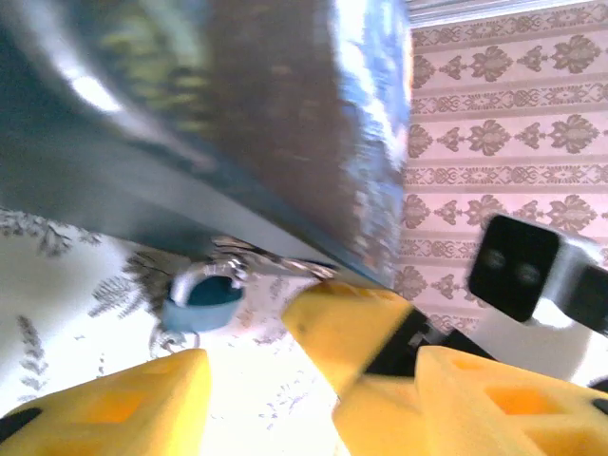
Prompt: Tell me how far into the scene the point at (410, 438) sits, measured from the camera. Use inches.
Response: 3.9 in.

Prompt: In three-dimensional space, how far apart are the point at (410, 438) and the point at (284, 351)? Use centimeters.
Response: 14.8 cm.

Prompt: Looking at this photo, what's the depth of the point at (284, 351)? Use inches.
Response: 9.4 in.

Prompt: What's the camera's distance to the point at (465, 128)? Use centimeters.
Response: 70.4 cm.

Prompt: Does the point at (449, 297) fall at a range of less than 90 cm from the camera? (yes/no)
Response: Yes.

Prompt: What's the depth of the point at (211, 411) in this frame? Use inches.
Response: 6.5 in.

